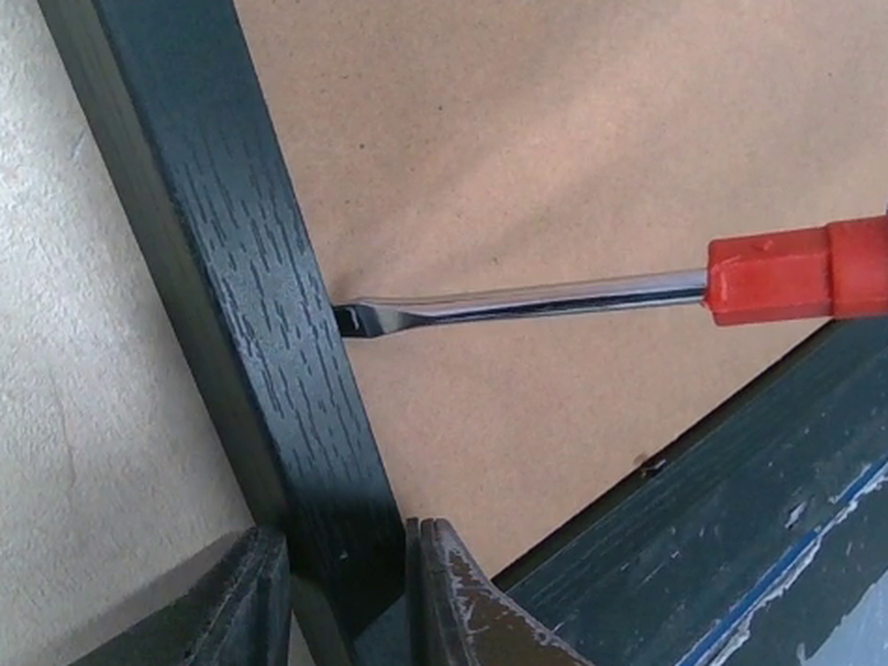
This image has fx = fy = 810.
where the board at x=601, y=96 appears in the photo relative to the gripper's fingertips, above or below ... above
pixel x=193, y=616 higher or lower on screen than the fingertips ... lower
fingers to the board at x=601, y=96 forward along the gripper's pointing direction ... 7.0 centimetres
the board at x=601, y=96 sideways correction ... right by 4.9 centimetres
